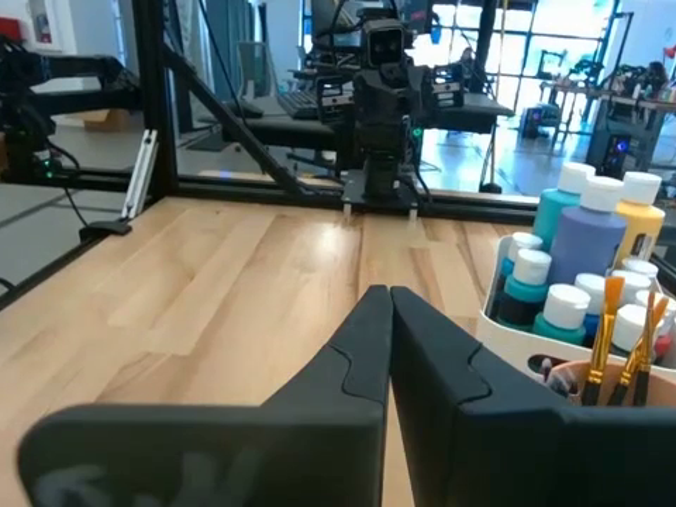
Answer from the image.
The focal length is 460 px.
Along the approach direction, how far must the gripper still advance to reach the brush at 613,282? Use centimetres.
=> The brush at 613,282 is 7.8 centimetres ahead.
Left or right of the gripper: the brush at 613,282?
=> For the brush at 613,282, it's right.
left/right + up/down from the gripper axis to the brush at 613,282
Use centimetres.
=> Move the gripper 9.9 centimetres right and 2.1 centimetres down.
